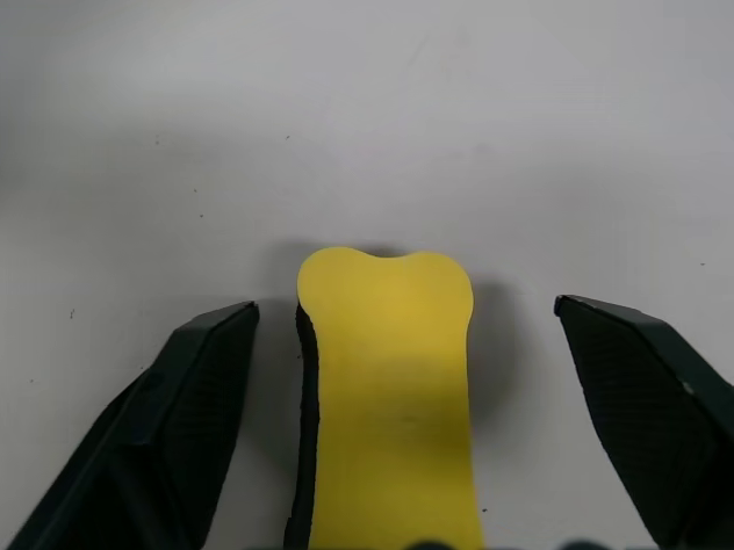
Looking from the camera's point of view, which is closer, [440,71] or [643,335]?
[643,335]

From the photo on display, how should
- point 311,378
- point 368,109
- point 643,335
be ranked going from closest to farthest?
point 643,335
point 311,378
point 368,109

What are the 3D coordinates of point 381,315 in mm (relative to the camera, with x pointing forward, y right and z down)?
(100, 3, 9)

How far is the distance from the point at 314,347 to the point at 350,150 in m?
0.063

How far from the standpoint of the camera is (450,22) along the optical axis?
159mm

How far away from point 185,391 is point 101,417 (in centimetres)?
1.1

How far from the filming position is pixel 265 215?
0.122 metres

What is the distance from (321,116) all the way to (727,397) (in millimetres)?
116

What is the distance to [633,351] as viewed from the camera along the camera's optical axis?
0.074m

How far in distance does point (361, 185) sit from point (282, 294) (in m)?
0.039

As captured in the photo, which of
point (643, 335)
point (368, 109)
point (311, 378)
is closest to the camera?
point (643, 335)

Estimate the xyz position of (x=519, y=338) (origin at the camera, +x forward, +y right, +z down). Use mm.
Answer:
(116, 38, 16)

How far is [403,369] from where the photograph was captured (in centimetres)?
9.6

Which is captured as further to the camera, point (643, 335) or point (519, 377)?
point (519, 377)

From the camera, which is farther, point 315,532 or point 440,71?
point 440,71

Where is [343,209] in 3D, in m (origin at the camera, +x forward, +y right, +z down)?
(0.126, -0.007, -0.018)

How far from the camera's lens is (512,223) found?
0.132 m

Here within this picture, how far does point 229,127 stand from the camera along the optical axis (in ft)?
0.423

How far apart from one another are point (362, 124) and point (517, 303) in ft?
0.225

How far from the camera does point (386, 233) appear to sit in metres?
0.125

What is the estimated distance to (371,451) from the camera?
88mm

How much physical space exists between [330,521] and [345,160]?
0.092 metres

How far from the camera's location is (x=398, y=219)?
0.127 meters
